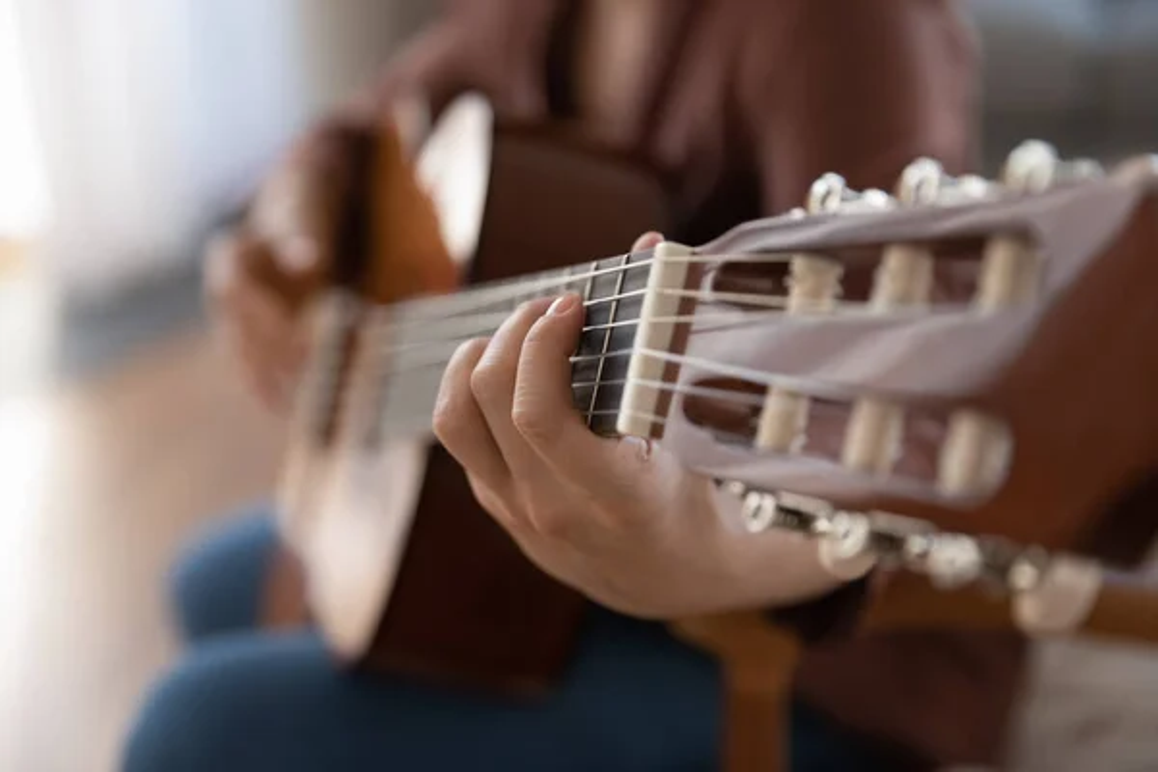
### From this vantage point, how far off is the guitar fretboard at (464, 317)?
(1) 38 cm
(2) 74 cm
2

### Is the distance from the camera to the surface at (251, 319) greater than the distance to the guitar body at (415, 493)?
(1) Yes
(2) No
1

### Now determine: the surface at (543, 475) or the surface at (628, 166), which is farther from the camera?
(1) the surface at (628, 166)
(2) the surface at (543, 475)
1

### Tell me the distance from the viewpoint to the surface at (747, 128).
(1) 78 cm
(2) 41 cm
1

### What is the distance between the surface at (543, 475) and the guitar body at (415, 493), measured point to point?
(1) 2 cm
(2) 21 cm
(3) 5 cm
(4) 10 cm
2

### Estimate, in the real 3D scene, the distance from the guitar fretboard at (464, 317) to the surface at (628, 166).
(1) 11 cm
(2) 3 cm
(3) 5 cm
(4) 7 cm
1

### Roughly how far is the surface at (747, 128) from the surface at (251, 319) in the actual scene?
(1) 129 cm
(2) 65 cm
(3) 33 cm
(4) 257 cm
3

